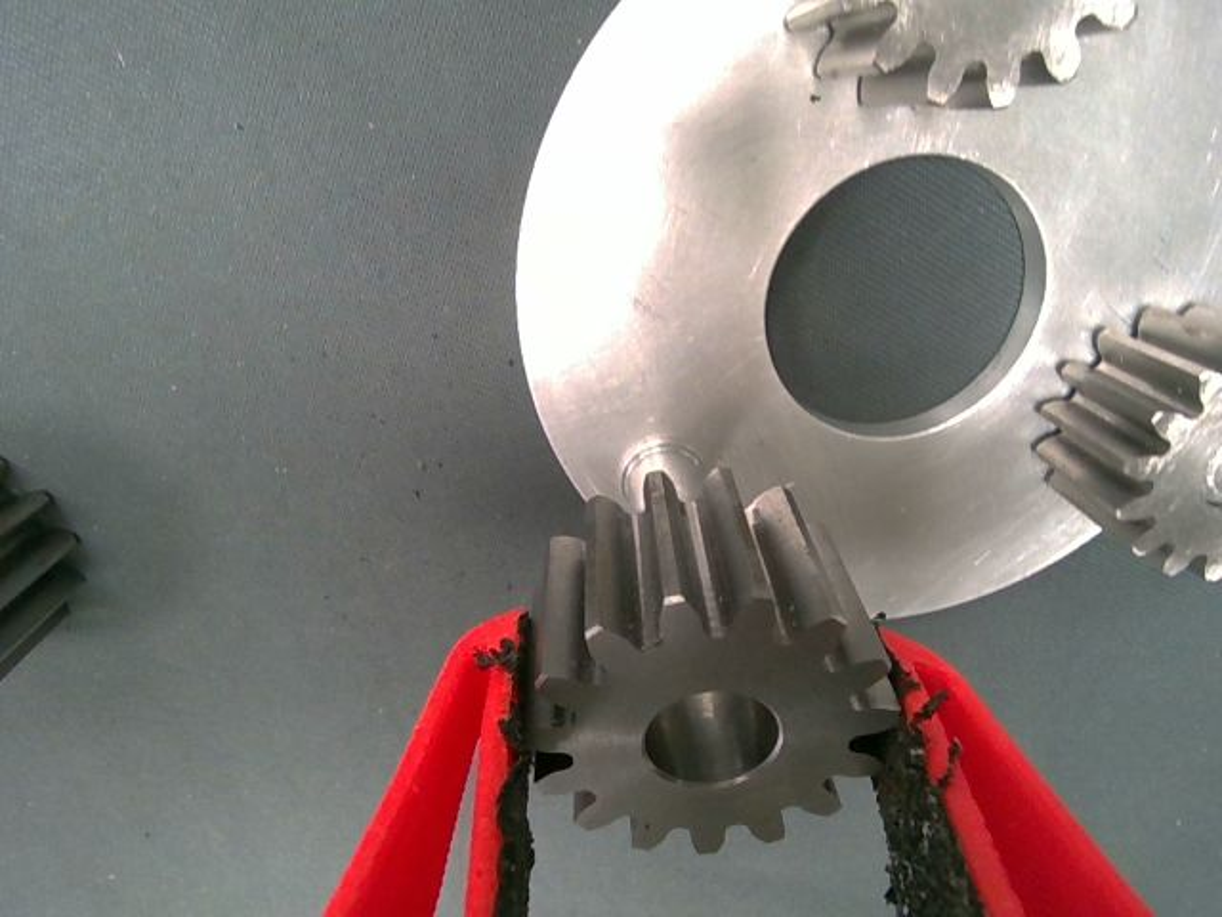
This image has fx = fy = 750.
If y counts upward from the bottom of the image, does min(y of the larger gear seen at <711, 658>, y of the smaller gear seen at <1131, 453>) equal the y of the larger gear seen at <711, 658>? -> yes
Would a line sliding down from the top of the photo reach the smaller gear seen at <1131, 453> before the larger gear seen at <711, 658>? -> yes
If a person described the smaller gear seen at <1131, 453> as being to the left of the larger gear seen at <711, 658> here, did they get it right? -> no
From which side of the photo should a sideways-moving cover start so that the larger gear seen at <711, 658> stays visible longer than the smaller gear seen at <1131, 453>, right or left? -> right
